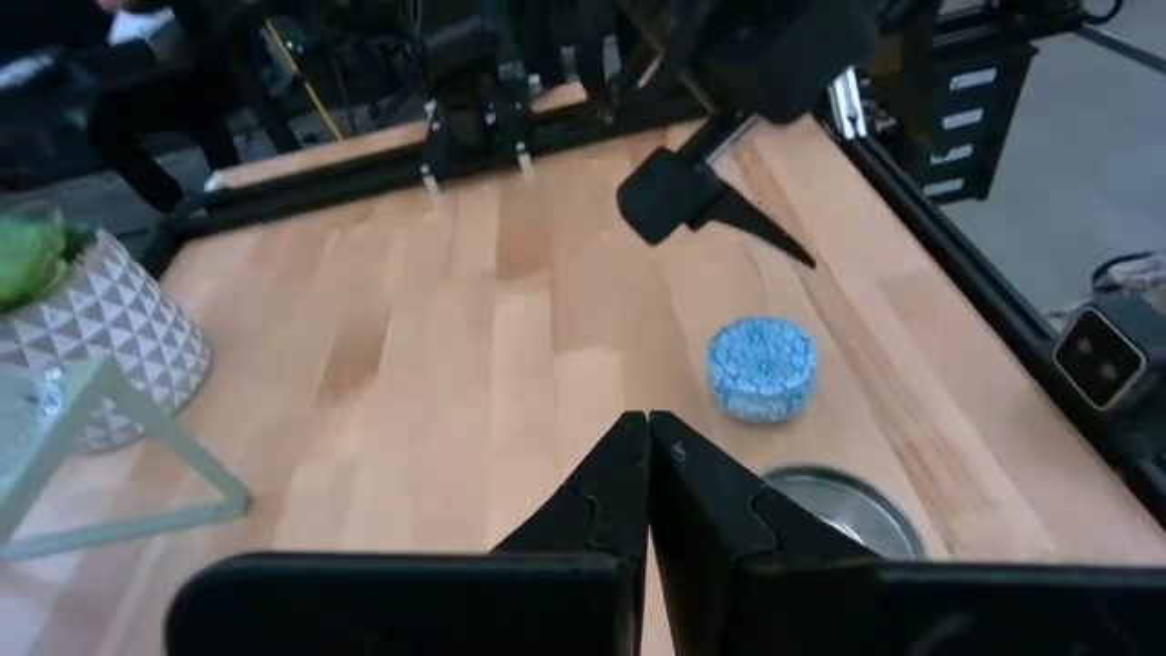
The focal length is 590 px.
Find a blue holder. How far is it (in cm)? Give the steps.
Position in the image: (762, 354)
Edge pixels: (709, 369), (815, 369)
Apparent size = 815 − 709 = 106 px
Physical size ≈ 6.0 cm
Depth = focal length × physical size ÷ apparent size = 590 × 6.0 ÷ 106 = 33.4 cm
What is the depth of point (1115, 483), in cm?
29.7
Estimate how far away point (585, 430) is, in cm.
38.6
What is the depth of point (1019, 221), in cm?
167.5
